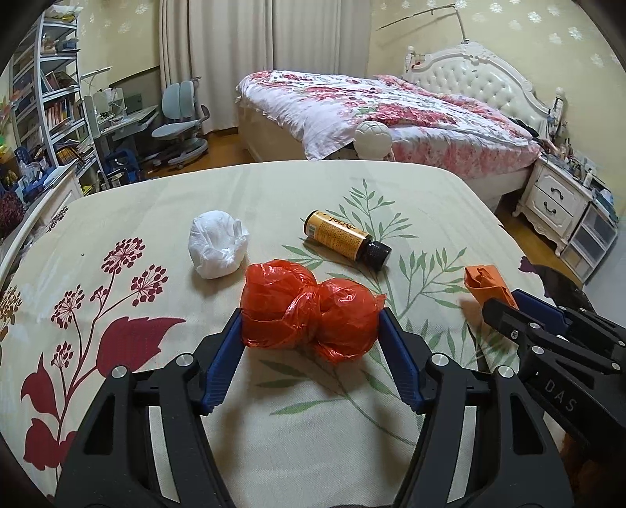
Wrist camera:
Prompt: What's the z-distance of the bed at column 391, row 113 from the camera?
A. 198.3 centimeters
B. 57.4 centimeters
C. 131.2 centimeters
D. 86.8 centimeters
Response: B

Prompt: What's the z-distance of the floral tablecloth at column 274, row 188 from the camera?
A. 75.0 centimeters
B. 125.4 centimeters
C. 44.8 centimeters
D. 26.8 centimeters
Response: D

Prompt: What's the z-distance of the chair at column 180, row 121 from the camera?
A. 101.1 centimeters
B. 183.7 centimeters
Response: B

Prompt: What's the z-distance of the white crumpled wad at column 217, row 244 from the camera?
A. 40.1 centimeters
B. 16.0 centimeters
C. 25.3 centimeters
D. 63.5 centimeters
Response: B

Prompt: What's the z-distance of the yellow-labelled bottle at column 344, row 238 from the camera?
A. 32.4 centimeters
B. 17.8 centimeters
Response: B

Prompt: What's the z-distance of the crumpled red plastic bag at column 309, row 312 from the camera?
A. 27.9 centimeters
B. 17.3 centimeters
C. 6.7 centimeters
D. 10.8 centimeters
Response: D

